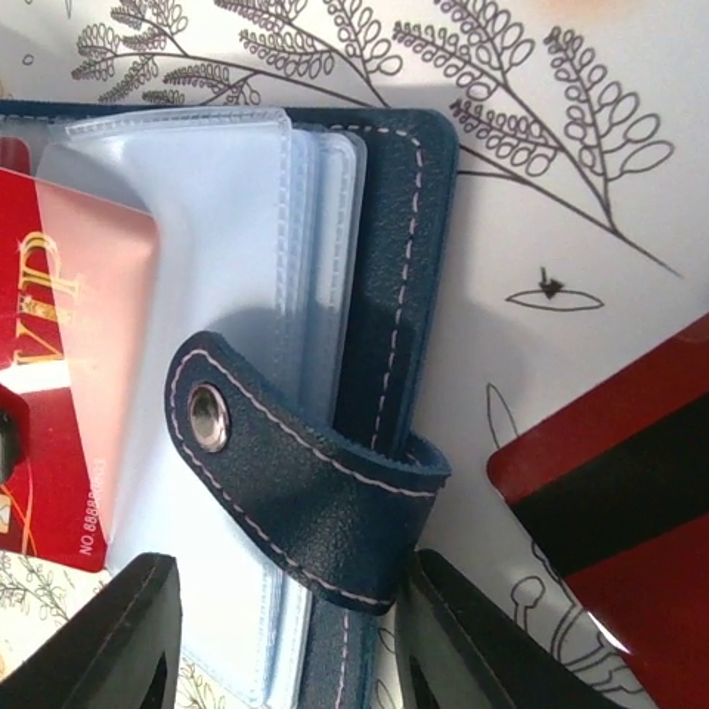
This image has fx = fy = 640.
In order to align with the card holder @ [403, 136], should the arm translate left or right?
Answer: Right.
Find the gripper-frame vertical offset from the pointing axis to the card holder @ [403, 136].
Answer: Up by 6.3 cm.
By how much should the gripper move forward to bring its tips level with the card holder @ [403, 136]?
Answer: Roughly 1.3 cm.
